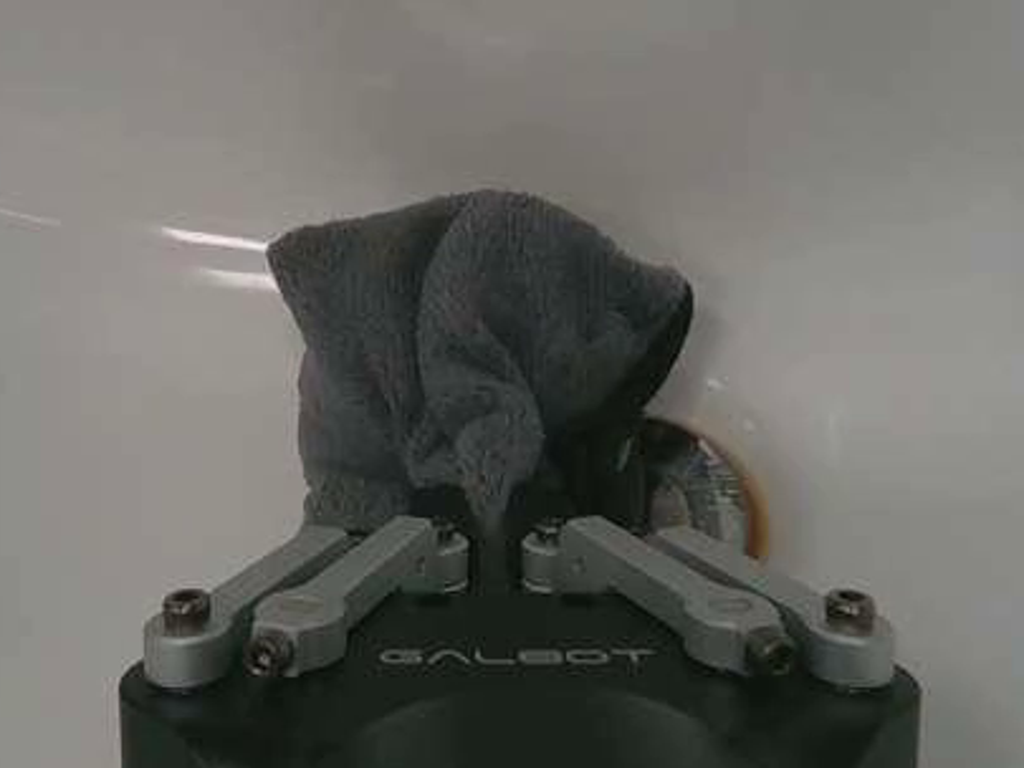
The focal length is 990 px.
Operator: Sanity check: how long is the grey towel really, in cm? No need to be exact.
Robot: 8 cm
Operator: Determine whether the grey towel is wider than 4 cm.
Robot: yep
Operator: The grey towel is how far from the camera, in cm? No need to be exact.
Robot: 19 cm
